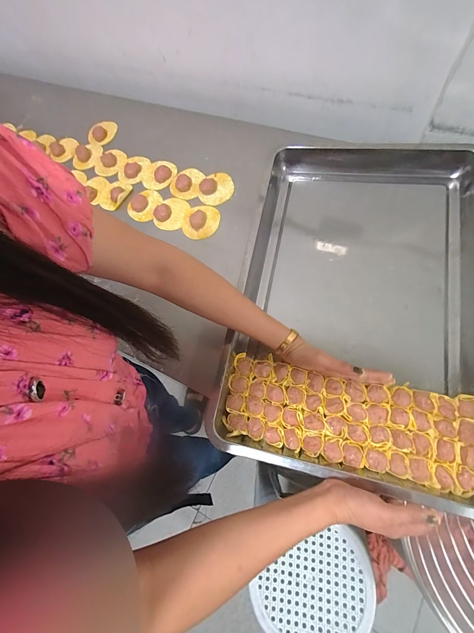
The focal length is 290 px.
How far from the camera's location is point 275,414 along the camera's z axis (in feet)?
1.402

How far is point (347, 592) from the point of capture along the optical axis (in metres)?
0.611

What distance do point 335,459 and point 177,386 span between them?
987mm

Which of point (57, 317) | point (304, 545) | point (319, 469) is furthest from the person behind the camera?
point (304, 545)

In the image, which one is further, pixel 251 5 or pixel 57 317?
pixel 251 5

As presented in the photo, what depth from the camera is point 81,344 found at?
0.226 m

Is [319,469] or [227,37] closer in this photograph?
[319,469]

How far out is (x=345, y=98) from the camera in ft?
1.921

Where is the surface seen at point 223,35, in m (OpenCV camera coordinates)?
(-0.027, -0.583, 0.595)

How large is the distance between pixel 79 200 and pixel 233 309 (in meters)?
0.218

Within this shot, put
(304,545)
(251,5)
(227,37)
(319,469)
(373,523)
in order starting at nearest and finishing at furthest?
(373,523)
(319,469)
(251,5)
(227,37)
(304,545)

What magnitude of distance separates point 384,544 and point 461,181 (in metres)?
1.122

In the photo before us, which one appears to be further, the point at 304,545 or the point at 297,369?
the point at 304,545

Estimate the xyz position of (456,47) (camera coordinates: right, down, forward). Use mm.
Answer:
(332, -407, 433)

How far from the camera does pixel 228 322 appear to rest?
16.03 inches

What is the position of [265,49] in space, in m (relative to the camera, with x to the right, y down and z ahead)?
(0.056, -0.538, 0.577)

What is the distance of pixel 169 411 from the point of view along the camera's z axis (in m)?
0.784

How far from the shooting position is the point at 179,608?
24.9 centimetres

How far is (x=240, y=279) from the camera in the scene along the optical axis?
1.654ft

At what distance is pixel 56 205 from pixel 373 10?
571 millimetres

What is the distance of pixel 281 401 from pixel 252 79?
2.255ft

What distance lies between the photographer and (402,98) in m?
0.532

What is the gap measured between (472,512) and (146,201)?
765mm
